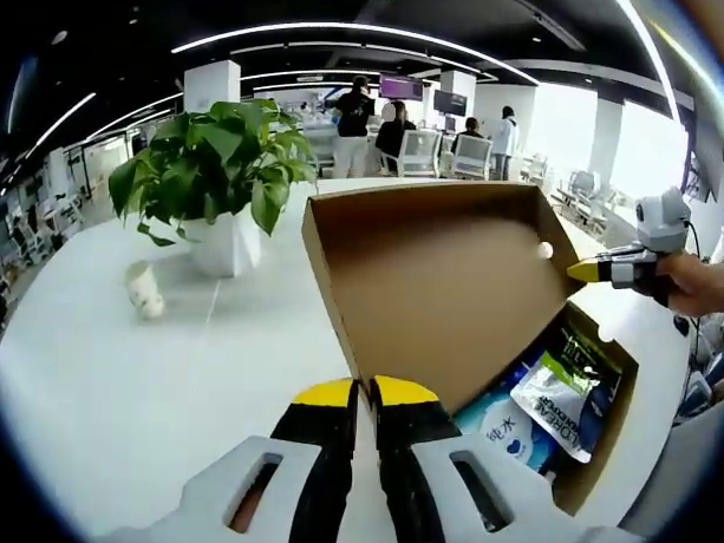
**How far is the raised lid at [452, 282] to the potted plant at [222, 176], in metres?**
Somewhere around 0.306 metres.

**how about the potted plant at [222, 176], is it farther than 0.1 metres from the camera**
yes

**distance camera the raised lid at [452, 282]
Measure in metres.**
The raised lid at [452, 282] sits about 0.185 metres away.

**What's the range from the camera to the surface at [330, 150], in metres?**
The camera is 2.758 metres from the surface at [330, 150].

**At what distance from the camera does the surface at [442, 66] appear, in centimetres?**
Looks like 457.5 centimetres.

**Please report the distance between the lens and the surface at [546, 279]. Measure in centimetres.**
That's 23.4 centimetres.

